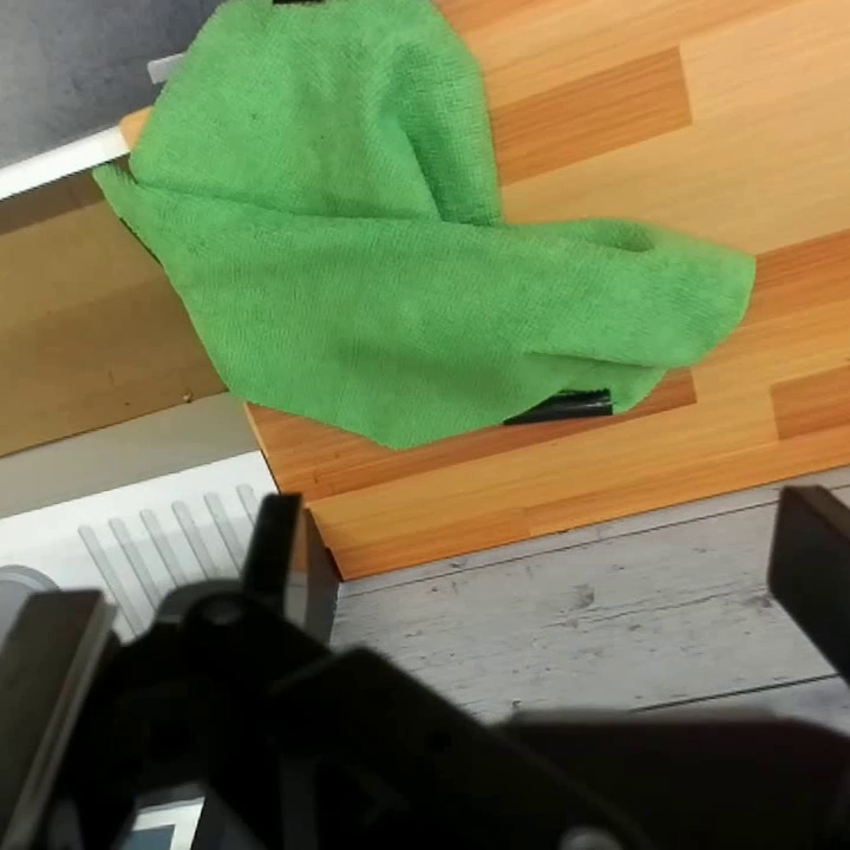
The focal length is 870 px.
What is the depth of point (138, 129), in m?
0.38
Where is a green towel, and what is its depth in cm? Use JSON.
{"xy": [399, 316], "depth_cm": 37.3}
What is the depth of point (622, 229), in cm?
36.1
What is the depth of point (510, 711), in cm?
35.7
